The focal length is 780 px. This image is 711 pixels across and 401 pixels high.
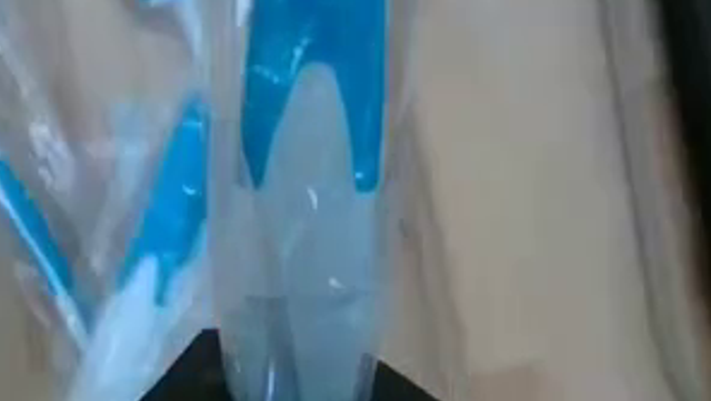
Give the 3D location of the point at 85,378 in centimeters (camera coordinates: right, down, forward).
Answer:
(-7.4, 4.9, 20.4)

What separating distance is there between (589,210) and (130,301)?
153mm

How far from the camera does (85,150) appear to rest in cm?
21.0

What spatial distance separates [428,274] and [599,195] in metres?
0.067

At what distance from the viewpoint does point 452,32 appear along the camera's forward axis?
10.23 inches

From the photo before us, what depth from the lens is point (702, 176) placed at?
11.45 inches

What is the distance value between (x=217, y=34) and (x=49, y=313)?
0.309 ft

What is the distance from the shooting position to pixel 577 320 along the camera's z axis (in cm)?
26.7

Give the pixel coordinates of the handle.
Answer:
(279,361)

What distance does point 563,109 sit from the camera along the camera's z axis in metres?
0.273

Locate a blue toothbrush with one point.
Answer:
[303,109]

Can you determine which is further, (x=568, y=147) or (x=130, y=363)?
(x=568, y=147)

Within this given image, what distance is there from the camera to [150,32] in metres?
0.221

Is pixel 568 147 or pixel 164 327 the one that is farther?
pixel 568 147

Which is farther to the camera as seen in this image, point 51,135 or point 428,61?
point 428,61

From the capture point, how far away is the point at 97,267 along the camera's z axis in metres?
0.207

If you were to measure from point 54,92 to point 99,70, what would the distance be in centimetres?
1.4

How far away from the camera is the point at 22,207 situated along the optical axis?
0.202 meters

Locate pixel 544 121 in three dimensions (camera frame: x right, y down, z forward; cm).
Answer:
(5.9, -2.5, 27.0)
